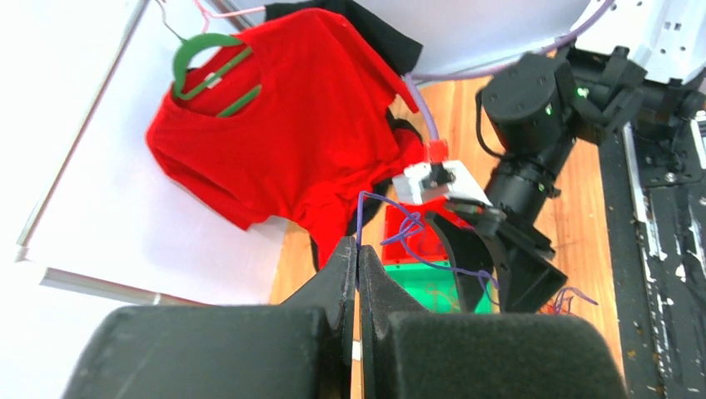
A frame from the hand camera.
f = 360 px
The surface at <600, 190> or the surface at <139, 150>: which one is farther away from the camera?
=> the surface at <139, 150>
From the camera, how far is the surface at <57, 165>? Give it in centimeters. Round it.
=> around 40 cm
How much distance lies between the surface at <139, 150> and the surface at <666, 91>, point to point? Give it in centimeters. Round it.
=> around 82 cm
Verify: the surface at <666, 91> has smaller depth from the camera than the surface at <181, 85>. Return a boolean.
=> true
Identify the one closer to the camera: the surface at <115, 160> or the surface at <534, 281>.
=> the surface at <534, 281>
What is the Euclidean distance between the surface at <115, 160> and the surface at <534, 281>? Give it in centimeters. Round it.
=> around 68 cm
